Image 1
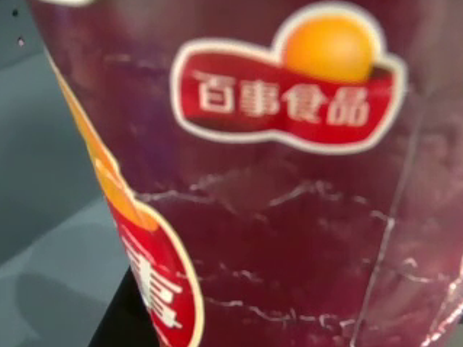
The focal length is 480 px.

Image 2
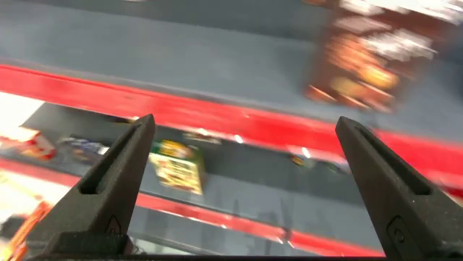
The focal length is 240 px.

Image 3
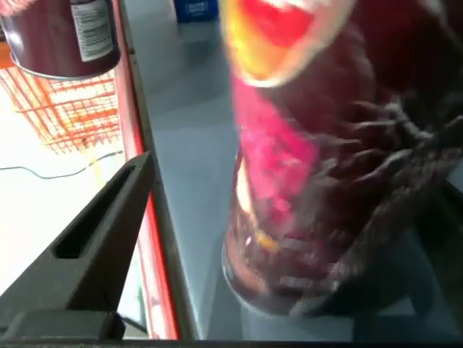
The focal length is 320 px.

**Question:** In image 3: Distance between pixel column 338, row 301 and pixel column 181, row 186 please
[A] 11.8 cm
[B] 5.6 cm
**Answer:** [A]

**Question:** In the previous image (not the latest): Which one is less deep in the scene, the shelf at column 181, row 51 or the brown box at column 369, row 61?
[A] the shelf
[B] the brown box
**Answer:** [B]

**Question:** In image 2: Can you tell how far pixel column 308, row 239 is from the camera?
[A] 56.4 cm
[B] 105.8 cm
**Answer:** [A]

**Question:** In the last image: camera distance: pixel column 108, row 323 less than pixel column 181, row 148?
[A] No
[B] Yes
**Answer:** [B]

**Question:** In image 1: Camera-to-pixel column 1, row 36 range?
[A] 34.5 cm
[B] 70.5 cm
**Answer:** [A]

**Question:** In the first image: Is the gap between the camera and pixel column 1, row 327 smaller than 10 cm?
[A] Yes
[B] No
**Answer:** [B]

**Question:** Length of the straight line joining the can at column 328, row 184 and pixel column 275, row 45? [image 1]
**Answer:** 1.3 cm

